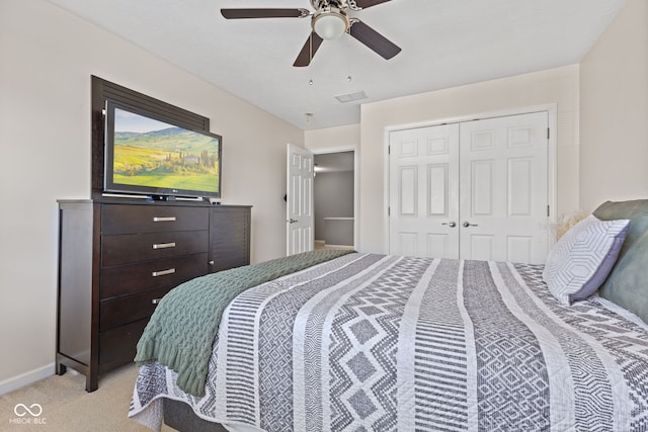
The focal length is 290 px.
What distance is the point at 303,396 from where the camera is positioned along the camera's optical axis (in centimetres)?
92

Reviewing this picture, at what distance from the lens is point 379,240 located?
372cm

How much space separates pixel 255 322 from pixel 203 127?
2671mm

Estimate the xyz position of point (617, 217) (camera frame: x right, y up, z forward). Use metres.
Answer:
(1.37, 0.00, 1.34)

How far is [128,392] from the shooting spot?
1759mm

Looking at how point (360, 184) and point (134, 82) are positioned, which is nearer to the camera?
point (134, 82)

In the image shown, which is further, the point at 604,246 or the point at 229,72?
the point at 229,72

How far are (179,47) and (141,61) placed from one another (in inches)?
14.9

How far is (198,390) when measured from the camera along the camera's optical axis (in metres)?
1.05

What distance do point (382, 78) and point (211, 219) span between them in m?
2.26

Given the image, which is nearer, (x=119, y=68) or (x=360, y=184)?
(x=119, y=68)

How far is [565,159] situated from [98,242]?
4025mm

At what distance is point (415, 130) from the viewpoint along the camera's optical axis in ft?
11.6

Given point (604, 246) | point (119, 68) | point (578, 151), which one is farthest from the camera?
point (578, 151)

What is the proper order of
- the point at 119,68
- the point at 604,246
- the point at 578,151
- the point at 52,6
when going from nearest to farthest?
the point at 604,246, the point at 52,6, the point at 119,68, the point at 578,151

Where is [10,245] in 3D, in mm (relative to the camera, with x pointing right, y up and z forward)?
(-1963, -184, 1794)

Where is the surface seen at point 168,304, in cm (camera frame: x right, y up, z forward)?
(-65, -37, 120)

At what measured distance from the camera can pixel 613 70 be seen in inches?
85.4

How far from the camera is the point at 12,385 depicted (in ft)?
5.84

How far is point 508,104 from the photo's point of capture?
3.06 m

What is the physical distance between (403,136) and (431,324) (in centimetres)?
312

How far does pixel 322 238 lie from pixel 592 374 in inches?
303

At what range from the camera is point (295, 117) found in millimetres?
4316
